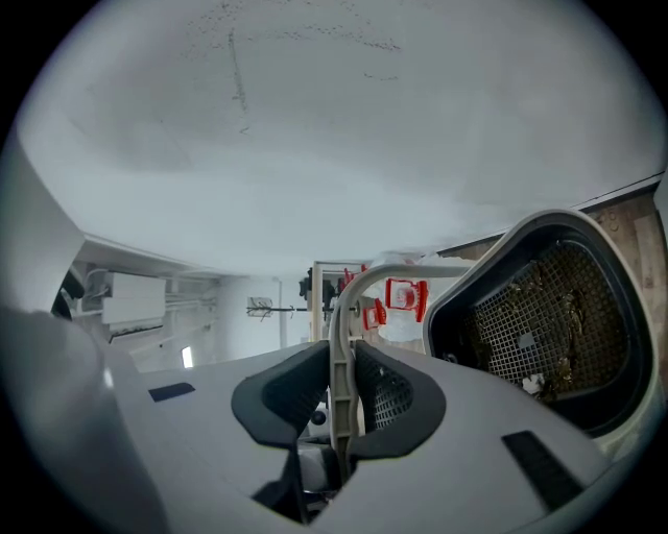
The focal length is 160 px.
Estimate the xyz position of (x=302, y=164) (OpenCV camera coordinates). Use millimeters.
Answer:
(-60, -168, 238)

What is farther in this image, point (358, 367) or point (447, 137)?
point (447, 137)

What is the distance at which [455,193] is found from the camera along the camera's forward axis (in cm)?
27.7

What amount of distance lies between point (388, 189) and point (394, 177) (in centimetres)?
3.9

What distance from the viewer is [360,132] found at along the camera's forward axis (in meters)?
0.17

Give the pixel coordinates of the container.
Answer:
[542, 312]

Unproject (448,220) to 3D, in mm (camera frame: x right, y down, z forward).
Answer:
(336, -130, 413)

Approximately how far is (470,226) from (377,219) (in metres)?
0.33

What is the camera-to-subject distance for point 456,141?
153mm

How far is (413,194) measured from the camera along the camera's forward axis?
307mm

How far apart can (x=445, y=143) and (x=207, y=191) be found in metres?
0.48

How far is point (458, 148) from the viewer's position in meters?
0.16

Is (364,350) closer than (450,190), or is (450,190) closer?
(364,350)

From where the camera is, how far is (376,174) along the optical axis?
0.26 m

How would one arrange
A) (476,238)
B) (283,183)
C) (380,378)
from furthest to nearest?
(476,238) > (283,183) > (380,378)

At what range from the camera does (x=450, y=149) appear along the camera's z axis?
17.1 centimetres

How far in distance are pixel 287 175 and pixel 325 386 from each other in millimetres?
319

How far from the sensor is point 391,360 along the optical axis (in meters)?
0.07
